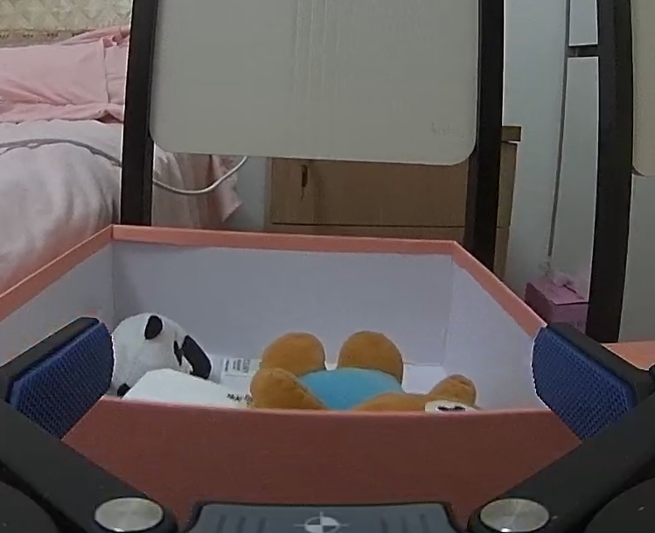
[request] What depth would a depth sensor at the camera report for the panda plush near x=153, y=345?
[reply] 43.8 cm.
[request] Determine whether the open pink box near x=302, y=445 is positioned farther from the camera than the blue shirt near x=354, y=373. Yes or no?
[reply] No.
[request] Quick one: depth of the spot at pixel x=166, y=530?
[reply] 6.3 cm.
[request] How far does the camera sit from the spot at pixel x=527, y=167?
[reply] 146.7 cm.
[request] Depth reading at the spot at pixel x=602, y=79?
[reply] 58.1 cm.
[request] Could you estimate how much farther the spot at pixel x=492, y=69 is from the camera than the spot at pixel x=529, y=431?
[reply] 31.8 cm.
